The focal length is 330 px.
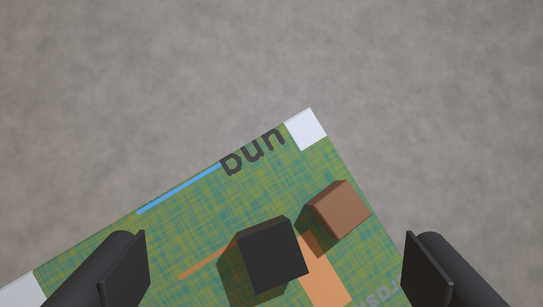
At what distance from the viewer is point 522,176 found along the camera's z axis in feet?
3.412

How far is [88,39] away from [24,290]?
919 mm

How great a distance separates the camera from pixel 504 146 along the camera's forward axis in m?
1.045

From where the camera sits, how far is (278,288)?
0.234m

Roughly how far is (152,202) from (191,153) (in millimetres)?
729

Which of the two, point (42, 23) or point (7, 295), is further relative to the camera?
point (42, 23)

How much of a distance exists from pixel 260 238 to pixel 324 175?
0.074 metres

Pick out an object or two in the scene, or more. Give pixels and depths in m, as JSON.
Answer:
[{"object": "cube", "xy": [271, 254], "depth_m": 0.202}]

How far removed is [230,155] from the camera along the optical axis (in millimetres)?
241

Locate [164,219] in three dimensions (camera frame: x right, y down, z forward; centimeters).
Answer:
(-7.5, 4.6, 23.1)

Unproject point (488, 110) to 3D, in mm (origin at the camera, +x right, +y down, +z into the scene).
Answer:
(694, -138, 1052)

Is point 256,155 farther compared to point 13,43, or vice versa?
point 13,43

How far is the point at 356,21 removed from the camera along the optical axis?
3.410ft

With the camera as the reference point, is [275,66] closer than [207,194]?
No

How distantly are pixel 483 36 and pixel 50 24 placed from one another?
4.386 ft

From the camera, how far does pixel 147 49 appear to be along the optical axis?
3.163 ft

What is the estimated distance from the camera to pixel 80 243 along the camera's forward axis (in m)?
0.225

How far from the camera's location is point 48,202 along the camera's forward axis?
2.931 ft
